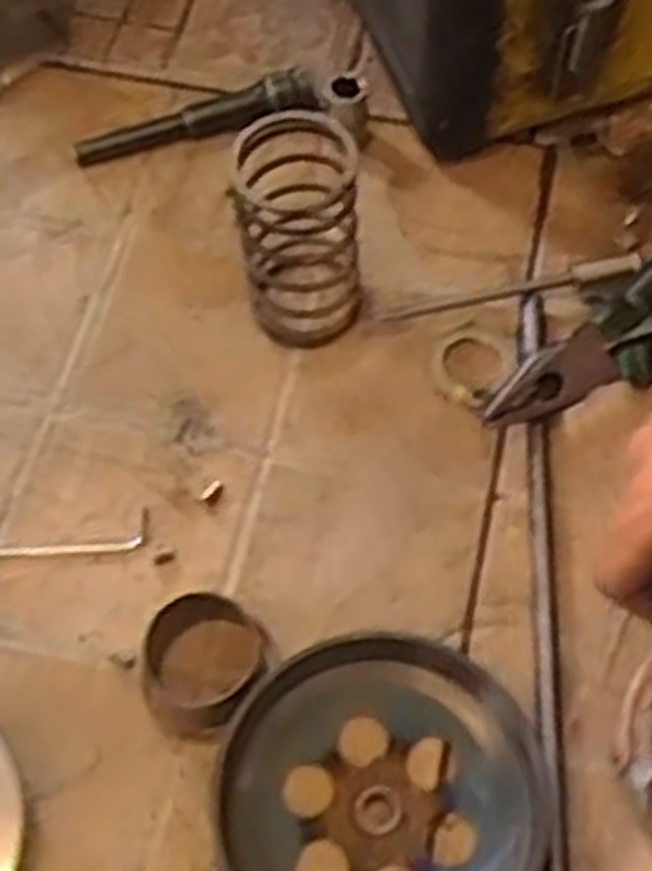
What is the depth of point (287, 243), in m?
0.501
